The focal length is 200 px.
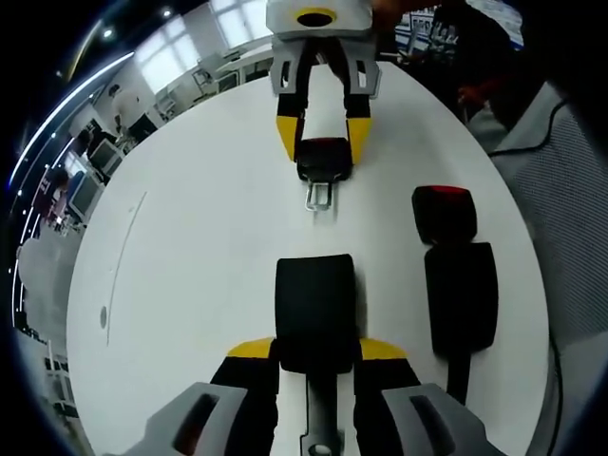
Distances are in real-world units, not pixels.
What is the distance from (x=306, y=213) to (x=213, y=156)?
189 mm

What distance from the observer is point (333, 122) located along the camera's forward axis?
0.233 m

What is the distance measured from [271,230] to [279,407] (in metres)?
0.149

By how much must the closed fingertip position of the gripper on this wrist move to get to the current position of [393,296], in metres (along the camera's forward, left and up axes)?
(0.018, -0.055, 0.017)

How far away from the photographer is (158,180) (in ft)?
0.898

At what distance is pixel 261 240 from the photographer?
17.4 cm

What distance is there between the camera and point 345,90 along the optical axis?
0.141 m

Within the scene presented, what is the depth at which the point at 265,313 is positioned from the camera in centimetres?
14.5

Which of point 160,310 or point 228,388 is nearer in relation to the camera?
point 228,388

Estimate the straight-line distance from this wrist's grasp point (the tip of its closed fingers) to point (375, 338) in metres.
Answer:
0.043

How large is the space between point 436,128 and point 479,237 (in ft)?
0.529

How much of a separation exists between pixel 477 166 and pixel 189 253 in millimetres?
340

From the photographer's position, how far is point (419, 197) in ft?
0.451

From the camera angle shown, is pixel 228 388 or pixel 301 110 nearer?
pixel 228 388

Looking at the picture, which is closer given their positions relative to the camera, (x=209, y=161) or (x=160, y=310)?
(x=160, y=310)

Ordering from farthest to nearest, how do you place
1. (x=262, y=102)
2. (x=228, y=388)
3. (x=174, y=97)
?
(x=174, y=97) → (x=262, y=102) → (x=228, y=388)

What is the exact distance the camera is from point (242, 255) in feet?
0.560

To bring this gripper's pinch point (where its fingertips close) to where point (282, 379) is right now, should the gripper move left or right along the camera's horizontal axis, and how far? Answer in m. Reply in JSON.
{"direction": "left", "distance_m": 0.025}

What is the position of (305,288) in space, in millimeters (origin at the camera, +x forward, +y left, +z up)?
(118, 4, -29)

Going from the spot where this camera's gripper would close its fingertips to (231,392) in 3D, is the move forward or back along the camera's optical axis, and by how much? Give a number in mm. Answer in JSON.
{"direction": "back", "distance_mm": 65}

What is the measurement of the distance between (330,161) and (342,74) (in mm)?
91

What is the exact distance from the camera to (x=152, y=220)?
226mm

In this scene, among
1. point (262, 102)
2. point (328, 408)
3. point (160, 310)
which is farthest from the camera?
point (262, 102)

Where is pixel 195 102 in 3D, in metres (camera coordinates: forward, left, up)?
(2.878, 2.396, 2.825)

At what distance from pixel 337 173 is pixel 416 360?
0.168 m

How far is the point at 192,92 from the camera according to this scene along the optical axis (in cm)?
269.4

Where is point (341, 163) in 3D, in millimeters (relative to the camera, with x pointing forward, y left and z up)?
(174, -27, 70)
